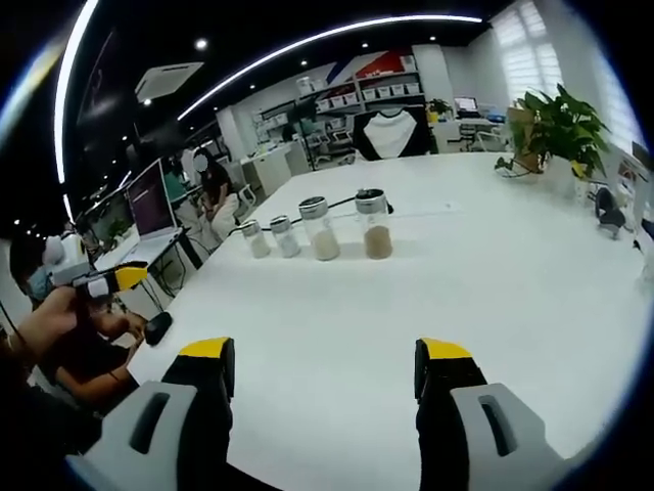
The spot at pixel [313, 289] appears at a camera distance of 0.38 m.
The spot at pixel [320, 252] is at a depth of 0.44 m.
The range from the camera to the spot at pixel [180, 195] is 1.49 m.
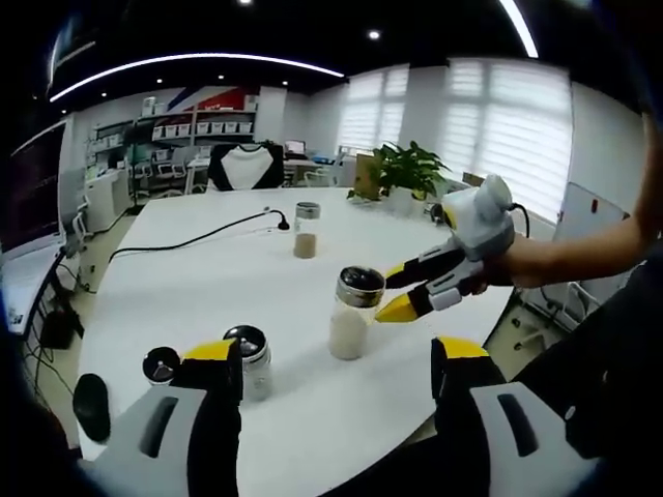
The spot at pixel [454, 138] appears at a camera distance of 2.12 m.
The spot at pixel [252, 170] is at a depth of 1.14 m.
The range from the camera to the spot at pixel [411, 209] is 1.01 m.
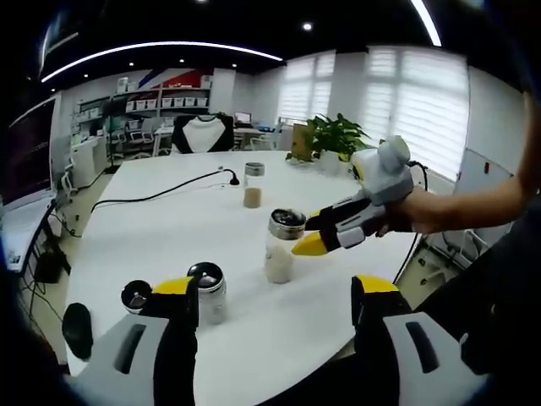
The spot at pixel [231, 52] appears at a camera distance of 3.31 m.
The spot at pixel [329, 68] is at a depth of 2.51 m.
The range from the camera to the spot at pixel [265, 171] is 0.86 m.
